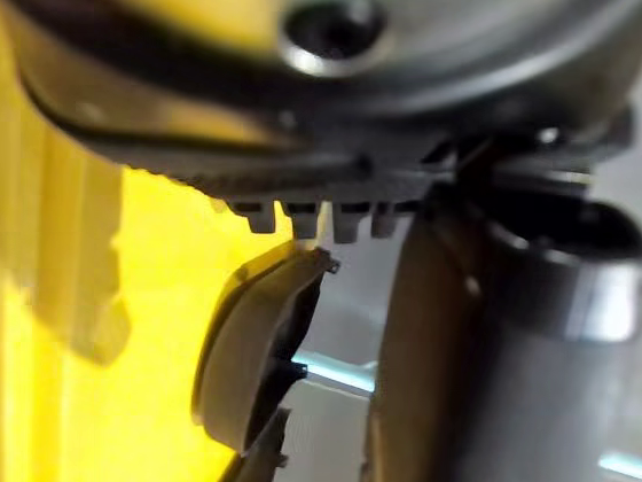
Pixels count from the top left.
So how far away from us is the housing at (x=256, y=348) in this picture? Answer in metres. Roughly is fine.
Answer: The camera is 0.23 metres from the housing at (x=256, y=348).
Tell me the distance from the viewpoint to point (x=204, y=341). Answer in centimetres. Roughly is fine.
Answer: Looks like 24 centimetres.
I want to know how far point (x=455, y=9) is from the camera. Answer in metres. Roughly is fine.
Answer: Somewhere near 0.04 metres.
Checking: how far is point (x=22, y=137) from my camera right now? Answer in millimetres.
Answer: That's 89 millimetres.
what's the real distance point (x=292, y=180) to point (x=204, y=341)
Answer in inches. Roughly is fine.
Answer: Close to 8 inches.
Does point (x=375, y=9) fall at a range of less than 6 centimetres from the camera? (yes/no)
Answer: Yes.
